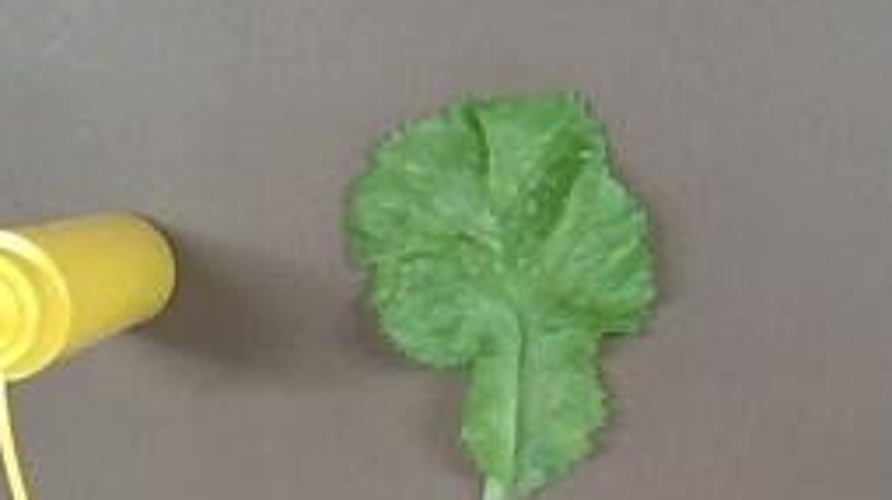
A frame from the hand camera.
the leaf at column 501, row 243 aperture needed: 10.6 cm
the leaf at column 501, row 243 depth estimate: 53.5 cm
